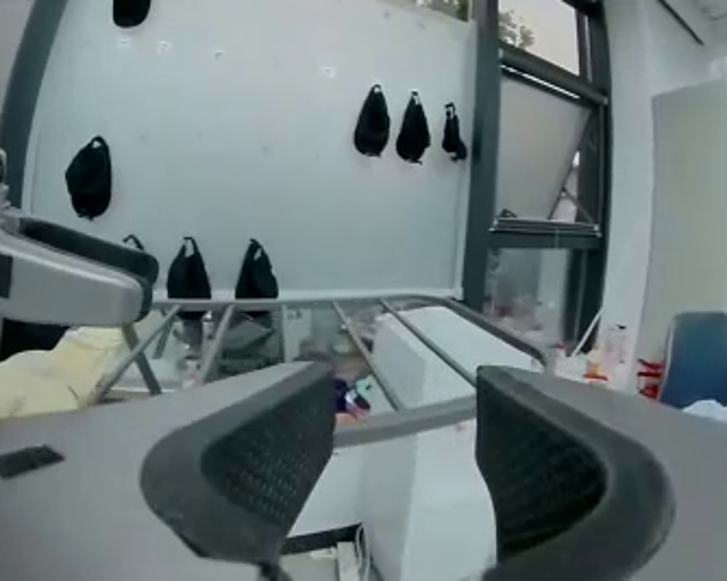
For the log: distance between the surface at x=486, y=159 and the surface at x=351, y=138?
About 54.5 cm.
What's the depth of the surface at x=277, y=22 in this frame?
About 89.4 cm.
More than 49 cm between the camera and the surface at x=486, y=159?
Yes.
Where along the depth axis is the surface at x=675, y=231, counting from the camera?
About 113.9 cm.
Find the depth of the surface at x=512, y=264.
About 155.9 cm.
